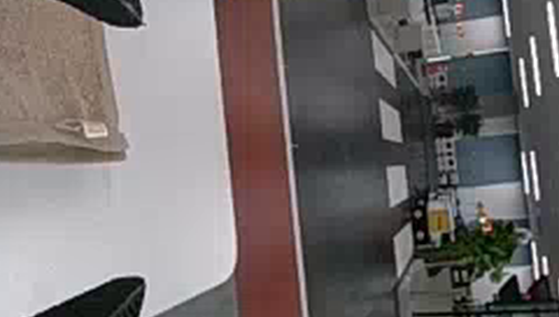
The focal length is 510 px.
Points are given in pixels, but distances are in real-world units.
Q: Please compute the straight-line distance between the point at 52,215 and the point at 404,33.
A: Approximately 8.57 metres.
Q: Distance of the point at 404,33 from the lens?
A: Approximately 8.34 metres.
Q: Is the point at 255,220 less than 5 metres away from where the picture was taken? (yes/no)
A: Yes.
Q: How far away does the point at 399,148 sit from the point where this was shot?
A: Approximately 8.15 metres.
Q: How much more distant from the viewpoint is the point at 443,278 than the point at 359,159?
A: Approximately 4.24 metres.
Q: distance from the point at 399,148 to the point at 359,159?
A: Approximately 3.04 metres.
